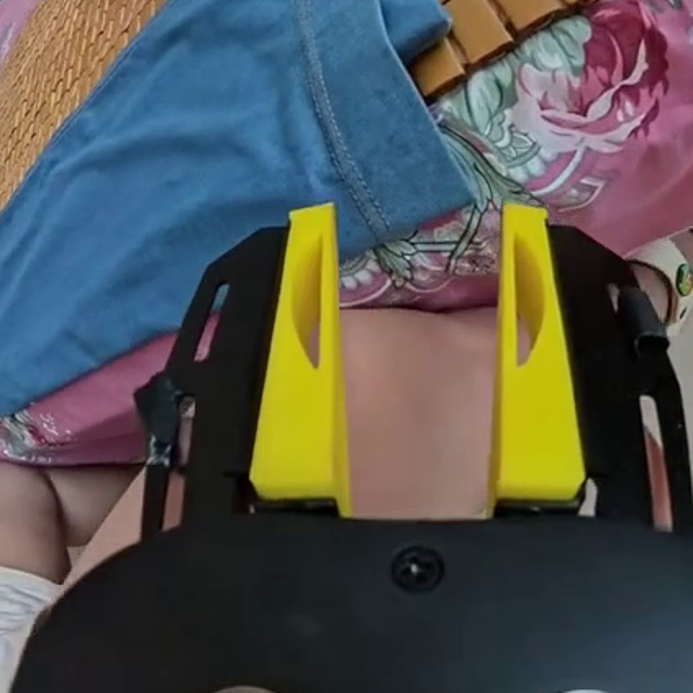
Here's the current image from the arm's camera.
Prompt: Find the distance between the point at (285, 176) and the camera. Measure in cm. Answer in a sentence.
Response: It's 19.7 cm away.

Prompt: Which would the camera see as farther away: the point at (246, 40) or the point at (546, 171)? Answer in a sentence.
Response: The point at (246, 40), it's more distant.

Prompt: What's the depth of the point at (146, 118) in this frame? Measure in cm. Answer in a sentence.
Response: That's 28.5 cm.

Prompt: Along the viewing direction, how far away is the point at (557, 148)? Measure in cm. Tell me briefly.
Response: 16.3 cm or so.

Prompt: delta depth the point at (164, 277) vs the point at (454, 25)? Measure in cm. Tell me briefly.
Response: Approximately 10.5 cm.

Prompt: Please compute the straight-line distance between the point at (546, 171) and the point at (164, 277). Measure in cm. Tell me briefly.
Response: Looks like 21.7 cm.

